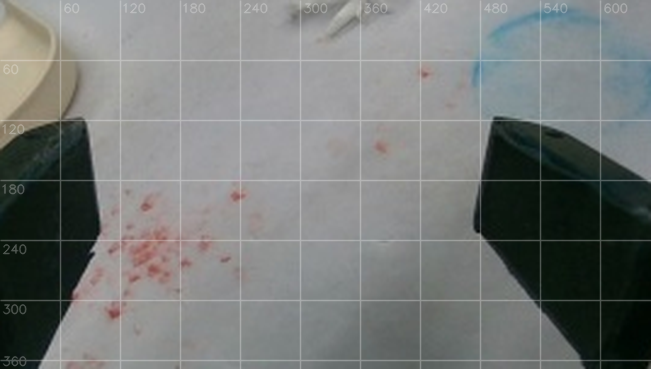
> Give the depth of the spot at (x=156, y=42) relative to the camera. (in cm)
21.6 centimeters
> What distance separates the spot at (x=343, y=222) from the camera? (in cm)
14.9 centimeters
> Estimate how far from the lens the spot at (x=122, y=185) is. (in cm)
17.8 centimeters
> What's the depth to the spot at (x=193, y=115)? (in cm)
18.7 centimeters
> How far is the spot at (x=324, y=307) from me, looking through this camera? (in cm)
13.8 centimeters
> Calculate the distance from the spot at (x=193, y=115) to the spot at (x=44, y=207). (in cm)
11.1 centimeters
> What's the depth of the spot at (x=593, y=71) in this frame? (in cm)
15.5 centimeters
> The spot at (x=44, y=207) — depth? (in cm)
8.0 centimeters
